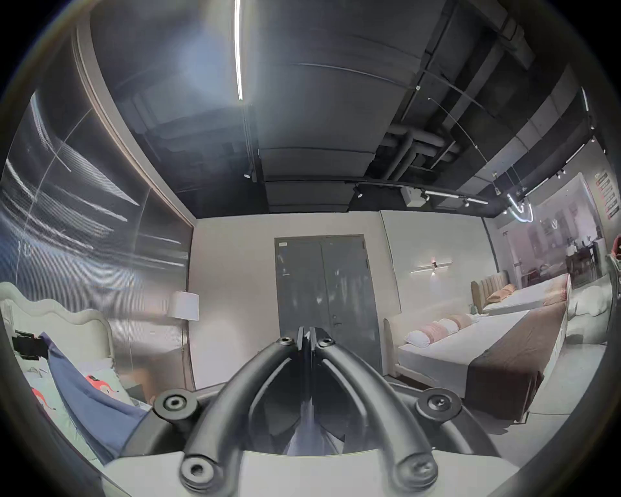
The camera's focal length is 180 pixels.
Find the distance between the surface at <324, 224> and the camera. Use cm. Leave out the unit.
295.6
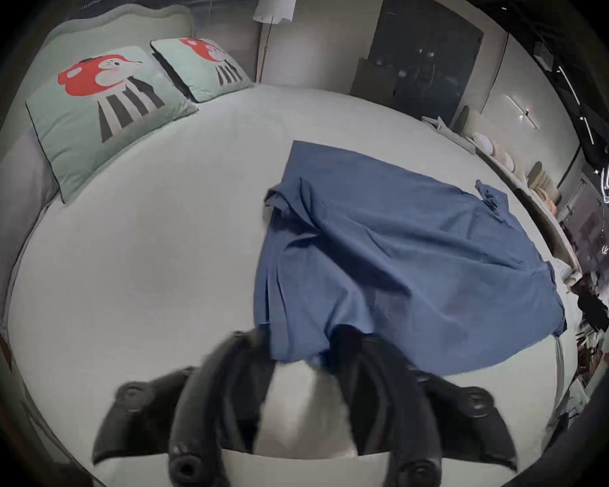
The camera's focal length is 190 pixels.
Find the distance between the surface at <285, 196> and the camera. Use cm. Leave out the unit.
18.5
